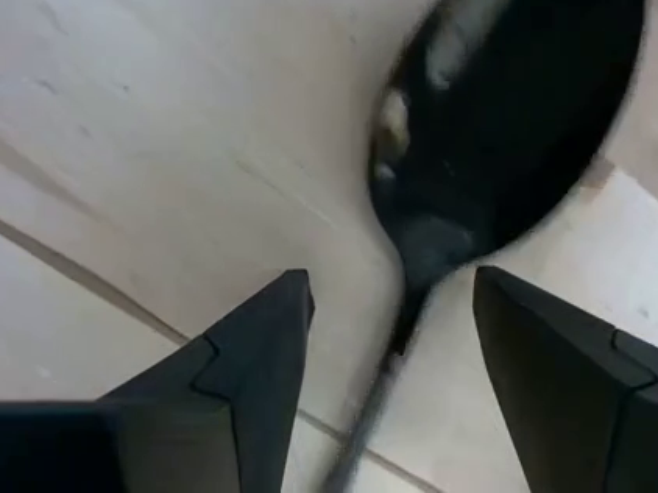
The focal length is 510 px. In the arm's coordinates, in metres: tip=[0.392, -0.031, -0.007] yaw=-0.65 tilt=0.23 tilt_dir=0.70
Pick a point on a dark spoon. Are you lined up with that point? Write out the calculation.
Dark spoon: at (512, 88)
Where the gripper would land: (399, 295)
Error right in the picture ≈ 0.018 m
Error up in the picture ≈ 0.043 m
Picture right, in the arm's axes = (cos(yaw), sin(yaw)) = (cos(-0.65), sin(-0.65)) = (0.796, -0.605)
Picture up, in the arm's axes = (-sin(yaw), cos(yaw)) = (0.605, 0.796)
Move = error right × picture right + error up × picture up = 0.018 × (0.796, -0.605) + 0.043 × (0.605, 0.796) = (0.040, 0.023) m
New position = tip + move = (0.392, -0.031) + (0.040, 0.023) = (0.432, -0.008) m
Length of the move = √(0.040² + 0.023²) = 0.046 m
Lined up (within 0.02 m)? 0.046 ≥ 0.02, so no
